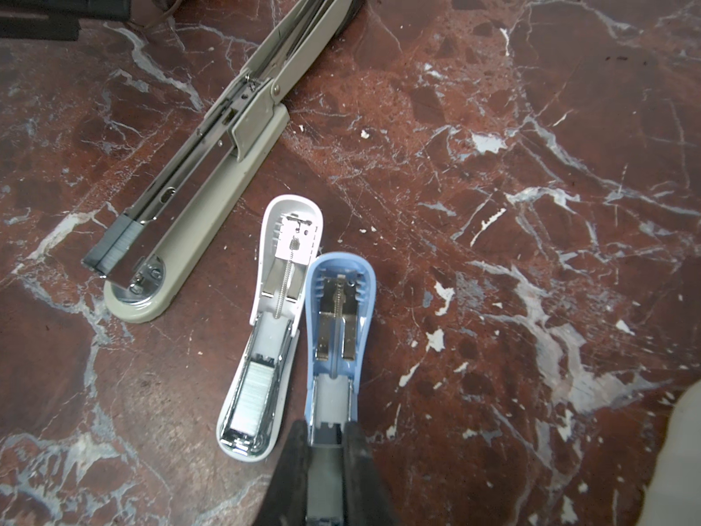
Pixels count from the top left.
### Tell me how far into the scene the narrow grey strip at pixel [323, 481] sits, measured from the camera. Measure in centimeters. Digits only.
7.5

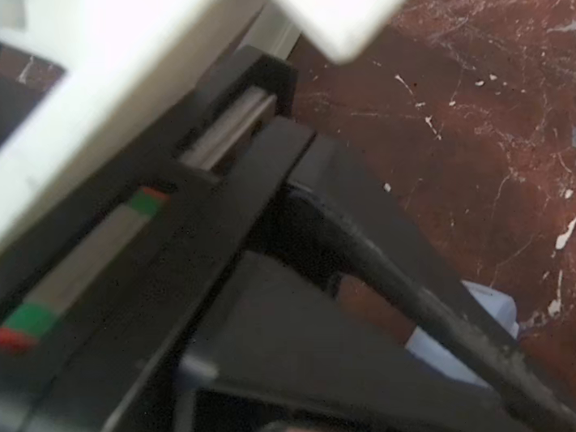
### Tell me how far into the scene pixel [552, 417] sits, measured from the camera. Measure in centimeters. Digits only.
10.8

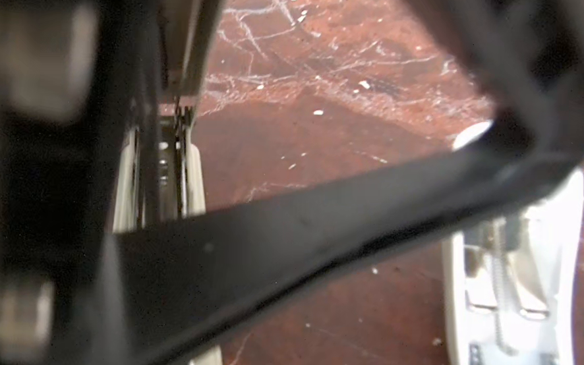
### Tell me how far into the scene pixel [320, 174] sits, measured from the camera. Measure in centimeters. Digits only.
18.2

